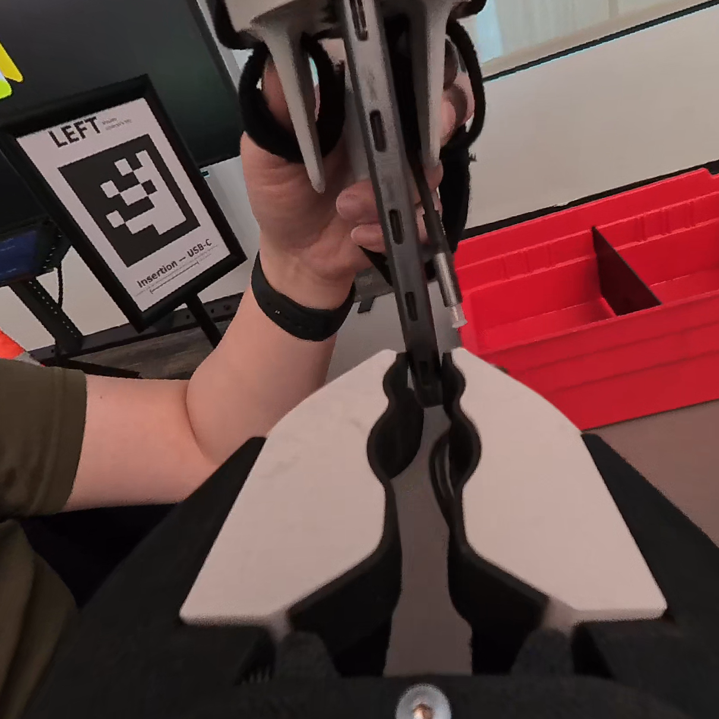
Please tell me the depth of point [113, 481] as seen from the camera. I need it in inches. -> 15.5
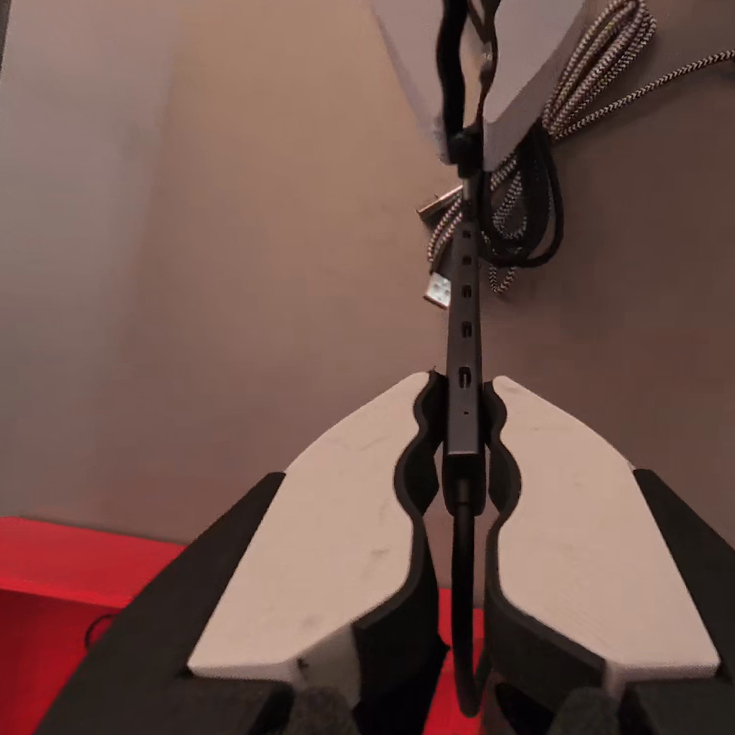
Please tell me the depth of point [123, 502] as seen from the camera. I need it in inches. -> 12.8
